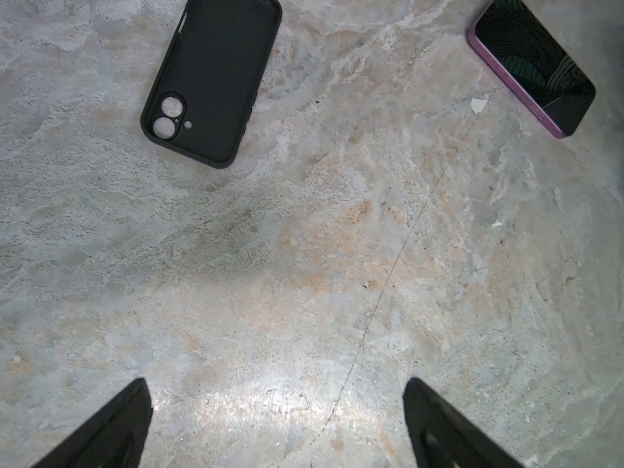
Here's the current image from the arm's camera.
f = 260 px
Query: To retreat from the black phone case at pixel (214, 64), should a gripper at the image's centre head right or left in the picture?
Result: right
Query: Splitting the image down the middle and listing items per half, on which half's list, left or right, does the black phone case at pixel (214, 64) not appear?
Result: right
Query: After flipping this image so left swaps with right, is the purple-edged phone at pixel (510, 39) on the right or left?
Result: left
